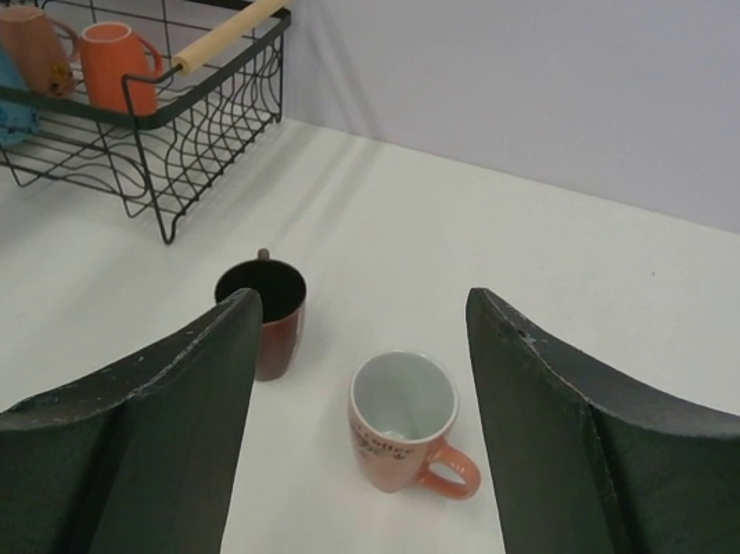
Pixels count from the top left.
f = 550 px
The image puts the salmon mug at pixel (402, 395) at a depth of 0.38m.
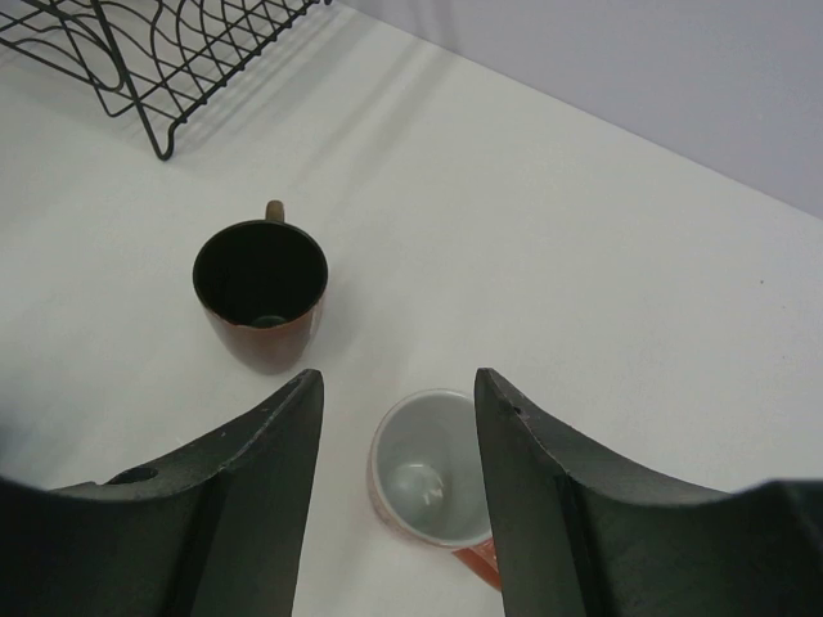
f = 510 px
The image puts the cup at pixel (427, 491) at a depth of 0.29m.
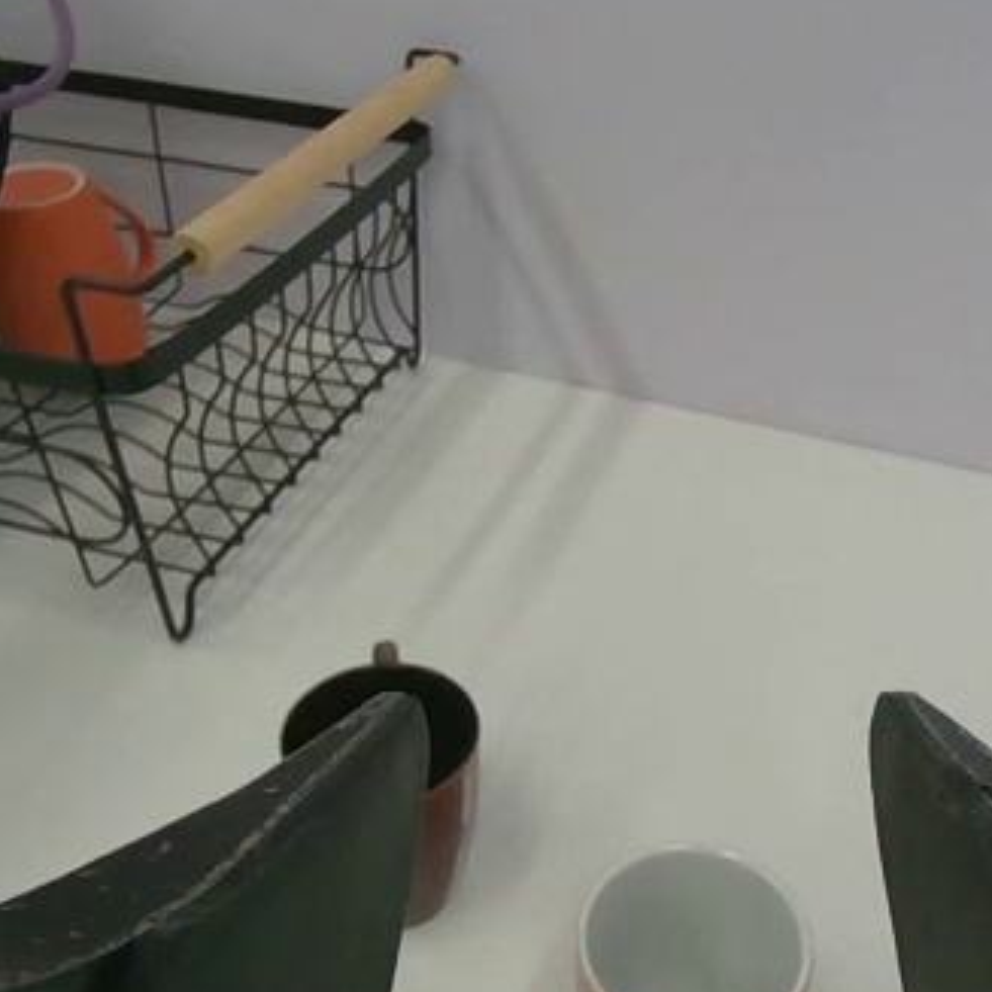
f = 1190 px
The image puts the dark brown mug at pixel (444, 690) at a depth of 0.43m.
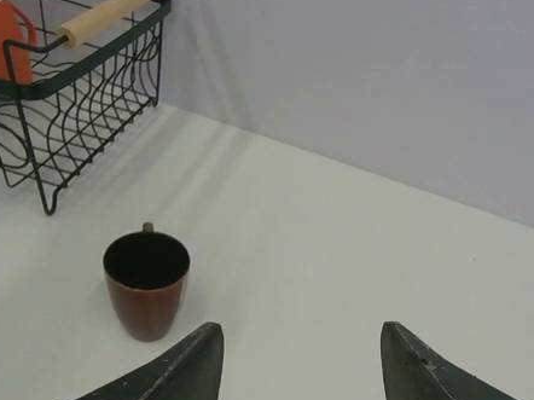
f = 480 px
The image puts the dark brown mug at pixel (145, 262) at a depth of 0.41m.
